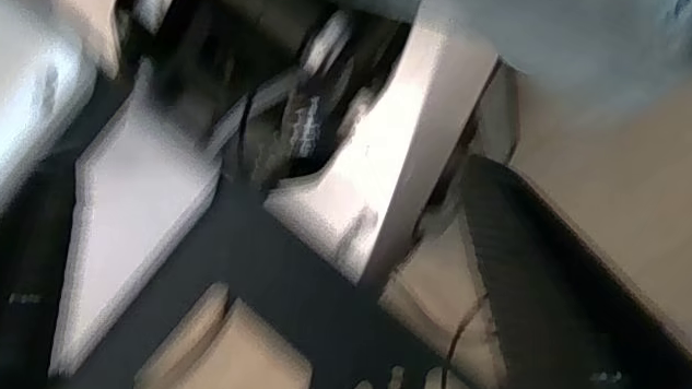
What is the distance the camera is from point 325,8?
78.2 cm

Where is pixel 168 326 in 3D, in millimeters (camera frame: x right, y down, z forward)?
(-78, 57, 301)

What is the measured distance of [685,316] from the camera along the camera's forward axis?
1.02 meters

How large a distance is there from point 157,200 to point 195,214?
18 mm

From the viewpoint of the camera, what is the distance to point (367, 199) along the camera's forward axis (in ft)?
2.58

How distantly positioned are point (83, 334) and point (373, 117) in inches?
19.56

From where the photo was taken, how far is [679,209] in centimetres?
98.5

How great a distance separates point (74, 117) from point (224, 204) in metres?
0.08

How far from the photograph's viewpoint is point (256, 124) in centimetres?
81.4

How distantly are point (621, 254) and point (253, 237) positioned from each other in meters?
0.82

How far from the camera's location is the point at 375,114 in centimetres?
75.5

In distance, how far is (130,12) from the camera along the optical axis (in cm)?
85.2

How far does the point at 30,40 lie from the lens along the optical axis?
0.922 feet

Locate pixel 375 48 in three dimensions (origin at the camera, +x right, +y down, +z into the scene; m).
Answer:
(0.028, -0.158, 0.777)

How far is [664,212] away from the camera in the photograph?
992mm

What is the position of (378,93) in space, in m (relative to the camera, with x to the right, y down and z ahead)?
(0.031, -0.108, 0.772)

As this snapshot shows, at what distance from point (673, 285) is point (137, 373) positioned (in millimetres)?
874

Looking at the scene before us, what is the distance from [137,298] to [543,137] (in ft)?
2.63
